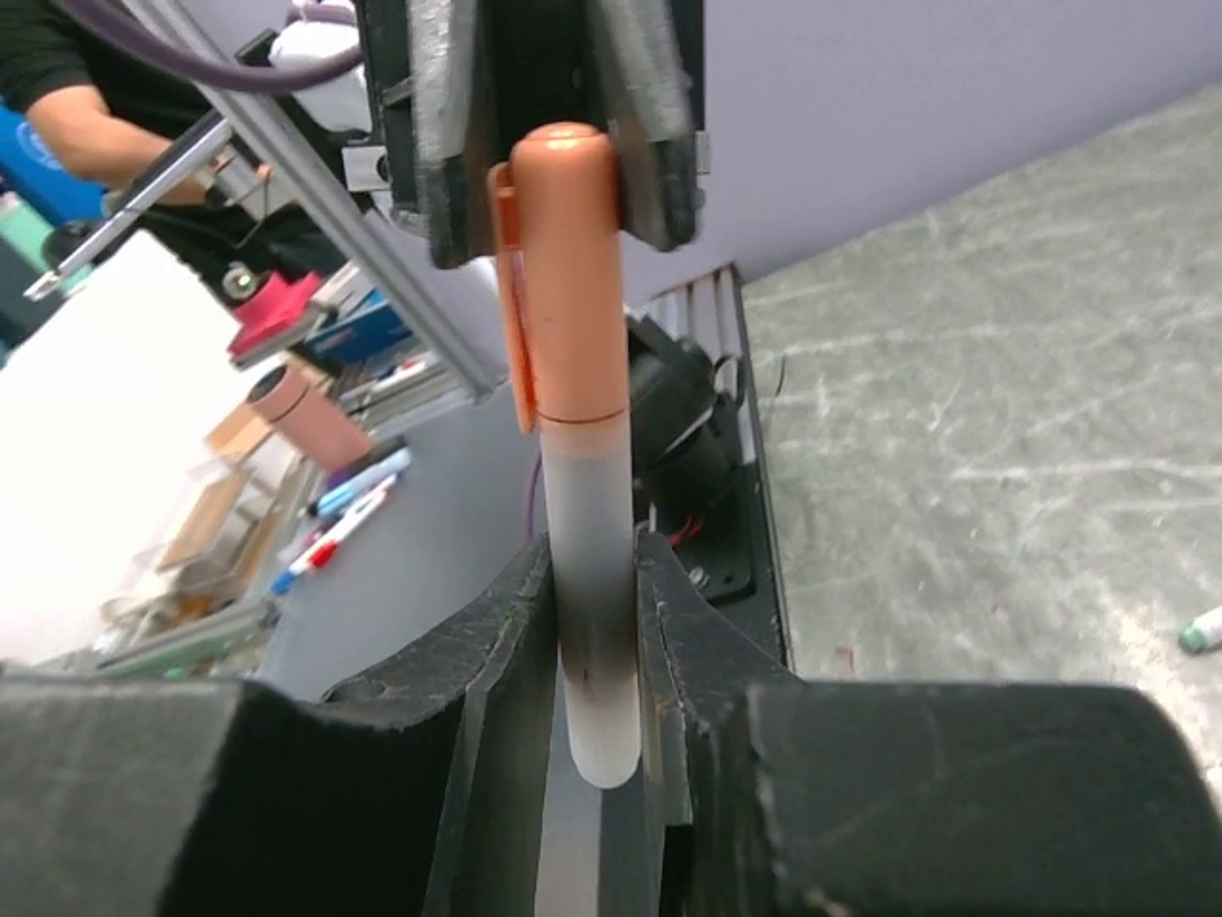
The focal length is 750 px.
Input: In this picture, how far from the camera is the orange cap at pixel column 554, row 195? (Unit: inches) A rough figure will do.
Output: about 4 inches
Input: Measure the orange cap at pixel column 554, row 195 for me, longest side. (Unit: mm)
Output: about 40 millimetres
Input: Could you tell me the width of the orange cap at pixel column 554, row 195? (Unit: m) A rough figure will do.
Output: about 0.02 metres
